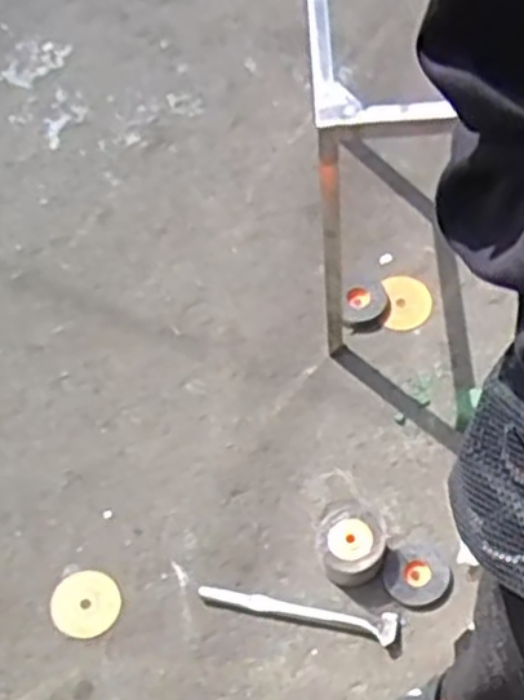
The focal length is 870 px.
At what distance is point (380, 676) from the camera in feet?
3.83

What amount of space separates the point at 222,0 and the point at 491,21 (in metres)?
1.58

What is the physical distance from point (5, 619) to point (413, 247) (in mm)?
872

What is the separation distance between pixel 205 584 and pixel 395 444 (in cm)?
36.2

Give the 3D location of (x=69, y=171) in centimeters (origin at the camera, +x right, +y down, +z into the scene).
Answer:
(-31.8, -28.3, 161.3)

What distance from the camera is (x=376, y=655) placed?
3.879ft

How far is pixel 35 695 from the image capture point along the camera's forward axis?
118.5 cm

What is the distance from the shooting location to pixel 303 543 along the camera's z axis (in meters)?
1.27

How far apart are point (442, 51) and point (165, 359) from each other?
117.3 centimetres

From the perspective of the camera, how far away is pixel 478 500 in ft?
1.38

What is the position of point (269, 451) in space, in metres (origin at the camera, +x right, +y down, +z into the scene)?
(0.011, 0.160, 1.361)

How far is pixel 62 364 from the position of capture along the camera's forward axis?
1.45m

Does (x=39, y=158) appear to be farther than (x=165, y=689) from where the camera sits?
Yes

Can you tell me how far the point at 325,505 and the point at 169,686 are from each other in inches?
13.75

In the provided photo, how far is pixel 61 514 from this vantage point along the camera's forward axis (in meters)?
1.32

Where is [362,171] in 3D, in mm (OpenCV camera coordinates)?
(174, -290, 1572)

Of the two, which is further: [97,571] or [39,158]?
[39,158]

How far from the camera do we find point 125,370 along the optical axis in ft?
4.73

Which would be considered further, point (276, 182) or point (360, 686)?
point (276, 182)

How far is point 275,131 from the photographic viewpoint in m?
1.66

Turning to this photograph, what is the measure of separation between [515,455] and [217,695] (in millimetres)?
906
